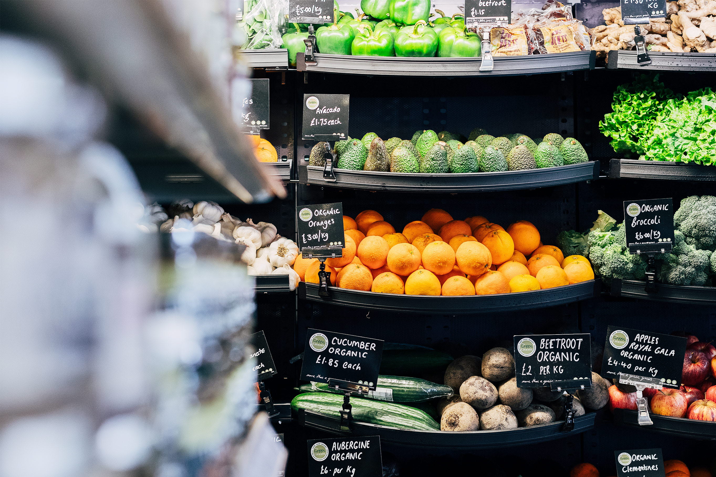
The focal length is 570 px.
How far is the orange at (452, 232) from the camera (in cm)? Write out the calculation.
Opposite edges: (438, 235), (469, 225)
Actual size ≈ 12.6 cm
Size in the image = √((469 − 438)² + (235 − 225)²) = 33 px
Depth = focal length × actual size ÷ size in the image = 570 × 12.6 ÷ 33 = 217.6 cm
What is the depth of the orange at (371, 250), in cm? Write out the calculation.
Opposite edges: (373, 235), (373, 268)
Actual size ≈ 12.3 cm
Size in the image = 268 − 235 = 33 px
Depth = focal length × actual size ÷ size in the image = 570 × 12.3 ÷ 33 = 212.5 cm
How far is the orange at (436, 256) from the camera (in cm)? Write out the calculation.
Opposite edges: (438, 240), (438, 275)
Actual size ≈ 12.5 cm
Size in the image = 275 − 240 = 35 px
Depth = focal length × actual size ÷ size in the image = 570 × 12.5 ÷ 35 = 203.6 cm
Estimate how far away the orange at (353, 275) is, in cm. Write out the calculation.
Opposite edges: (337, 277), (372, 277)
Actual size ≈ 12.7 cm
Size in the image = 372 − 337 = 35 px
Depth = focal length × actual size ÷ size in the image = 570 × 12.7 ÷ 35 = 206.8 cm
